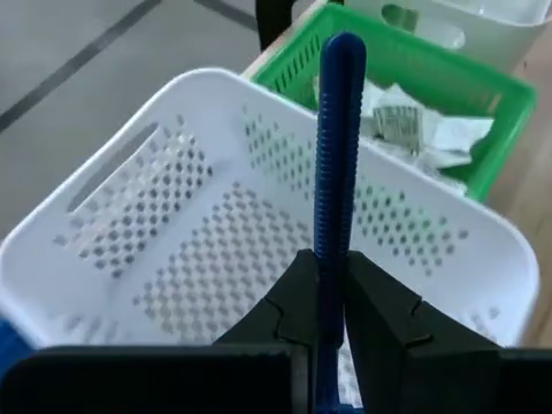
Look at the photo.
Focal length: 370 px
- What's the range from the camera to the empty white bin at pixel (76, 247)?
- 0.191 meters
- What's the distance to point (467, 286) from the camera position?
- 0.183 meters
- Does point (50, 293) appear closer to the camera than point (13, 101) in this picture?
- yes
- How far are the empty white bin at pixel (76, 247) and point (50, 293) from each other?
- 0.028 meters
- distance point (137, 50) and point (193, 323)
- 1.692 meters
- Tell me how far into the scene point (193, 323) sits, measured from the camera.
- 0.224 meters
